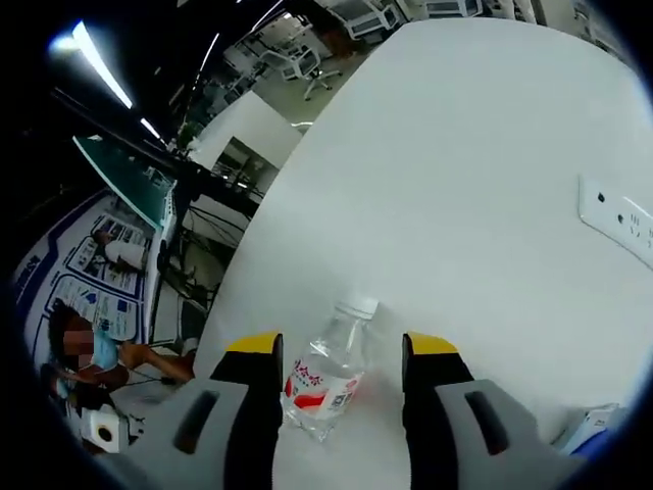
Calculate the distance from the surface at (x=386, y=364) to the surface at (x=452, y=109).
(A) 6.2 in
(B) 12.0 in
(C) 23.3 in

B

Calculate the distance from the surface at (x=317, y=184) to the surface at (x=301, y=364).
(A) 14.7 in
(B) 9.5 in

B

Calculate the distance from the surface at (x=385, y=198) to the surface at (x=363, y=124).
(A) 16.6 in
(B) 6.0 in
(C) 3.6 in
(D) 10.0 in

B

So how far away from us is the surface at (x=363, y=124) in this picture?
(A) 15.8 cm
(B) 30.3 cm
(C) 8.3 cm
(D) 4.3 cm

B

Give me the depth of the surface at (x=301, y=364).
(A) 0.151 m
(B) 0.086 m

A

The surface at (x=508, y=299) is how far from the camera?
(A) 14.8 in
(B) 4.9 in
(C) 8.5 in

B

